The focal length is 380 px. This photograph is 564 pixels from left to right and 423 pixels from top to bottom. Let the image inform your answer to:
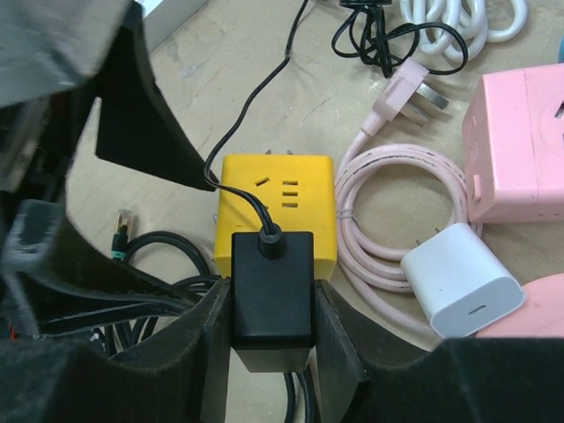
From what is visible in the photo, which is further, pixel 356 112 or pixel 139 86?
pixel 356 112

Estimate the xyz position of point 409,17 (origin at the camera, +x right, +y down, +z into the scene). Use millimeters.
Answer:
(82, -125, 246)

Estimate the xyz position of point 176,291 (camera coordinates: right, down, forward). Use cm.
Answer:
(-5.3, 4.0, 19.0)

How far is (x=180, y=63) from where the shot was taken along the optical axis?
36.3cm

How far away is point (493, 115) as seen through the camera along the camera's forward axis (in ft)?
0.527

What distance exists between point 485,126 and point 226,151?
20.2 cm

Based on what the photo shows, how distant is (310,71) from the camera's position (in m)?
0.291

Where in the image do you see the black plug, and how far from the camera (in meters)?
(272,286), 0.138 meters

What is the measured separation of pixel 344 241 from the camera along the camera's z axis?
0.242 m

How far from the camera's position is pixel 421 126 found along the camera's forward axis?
0.244m

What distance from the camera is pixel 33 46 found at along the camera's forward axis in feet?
0.273

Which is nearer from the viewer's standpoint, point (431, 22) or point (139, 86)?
point (139, 86)

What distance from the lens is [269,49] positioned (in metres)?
0.314

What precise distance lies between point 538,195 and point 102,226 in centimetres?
36.2

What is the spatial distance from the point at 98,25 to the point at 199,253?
0.227 m

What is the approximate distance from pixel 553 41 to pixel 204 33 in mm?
273

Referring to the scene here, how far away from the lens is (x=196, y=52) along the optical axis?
1.164 feet
